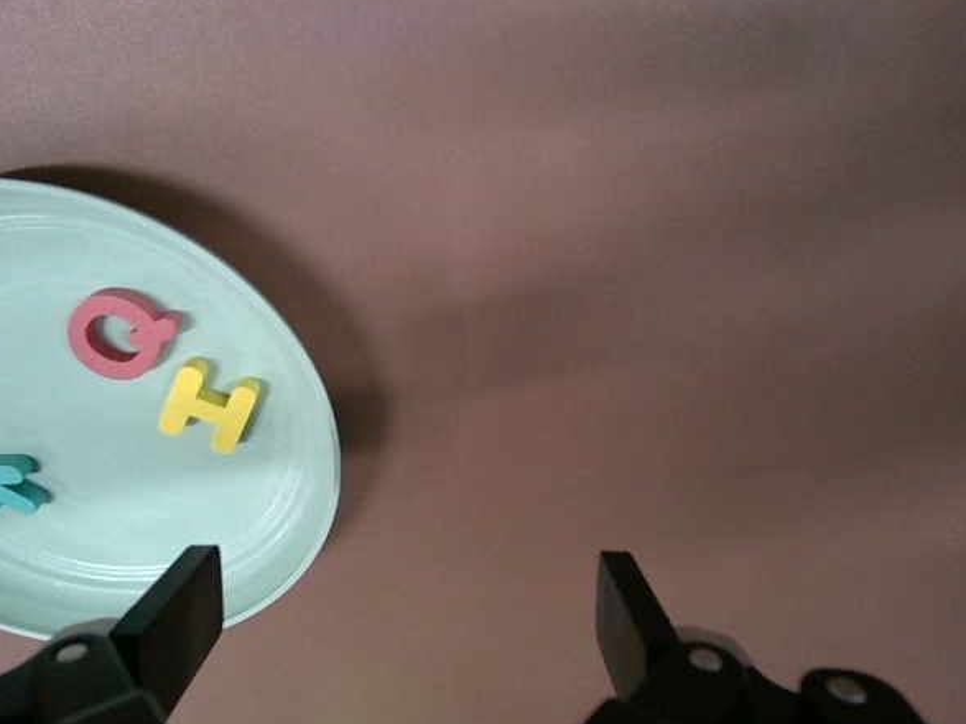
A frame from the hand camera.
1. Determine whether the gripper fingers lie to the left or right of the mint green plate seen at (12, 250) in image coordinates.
right
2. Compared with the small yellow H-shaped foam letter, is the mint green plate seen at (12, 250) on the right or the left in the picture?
left
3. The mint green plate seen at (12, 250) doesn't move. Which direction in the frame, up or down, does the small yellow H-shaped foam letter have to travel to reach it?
up
